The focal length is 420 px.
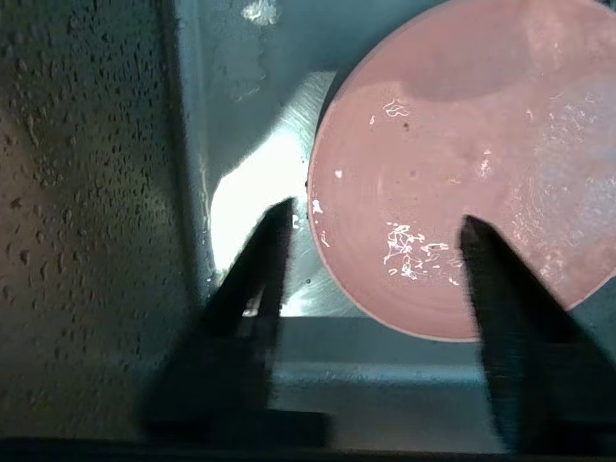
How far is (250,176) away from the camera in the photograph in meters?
0.243

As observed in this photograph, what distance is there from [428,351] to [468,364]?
0.033 meters

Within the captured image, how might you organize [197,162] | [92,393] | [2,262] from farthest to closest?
[197,162], [92,393], [2,262]

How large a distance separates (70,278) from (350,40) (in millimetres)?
165

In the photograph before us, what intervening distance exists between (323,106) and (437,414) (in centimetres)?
21.4

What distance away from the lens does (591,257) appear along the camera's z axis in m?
0.236

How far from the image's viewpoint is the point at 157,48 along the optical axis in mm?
197

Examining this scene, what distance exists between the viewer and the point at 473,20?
189mm

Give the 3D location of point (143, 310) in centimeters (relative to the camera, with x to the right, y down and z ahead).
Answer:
(-7.7, 3.7, 20.1)

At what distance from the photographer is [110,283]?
16.8 centimetres

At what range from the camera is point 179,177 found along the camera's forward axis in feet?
0.775

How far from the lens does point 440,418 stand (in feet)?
0.895

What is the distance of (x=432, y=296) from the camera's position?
0.837ft

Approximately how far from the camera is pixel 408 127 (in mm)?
222

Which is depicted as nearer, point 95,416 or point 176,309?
point 95,416

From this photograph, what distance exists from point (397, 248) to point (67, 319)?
168 millimetres

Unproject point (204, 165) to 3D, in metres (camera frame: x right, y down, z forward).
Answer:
(-0.057, -0.037, 0.240)

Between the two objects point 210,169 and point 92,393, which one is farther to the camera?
point 210,169

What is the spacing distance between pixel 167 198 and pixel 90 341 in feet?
0.296

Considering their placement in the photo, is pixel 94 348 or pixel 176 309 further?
pixel 176 309

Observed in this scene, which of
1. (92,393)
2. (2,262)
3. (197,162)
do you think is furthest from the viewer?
(197,162)

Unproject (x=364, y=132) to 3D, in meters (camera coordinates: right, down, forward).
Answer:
(0.031, -0.052, 0.219)
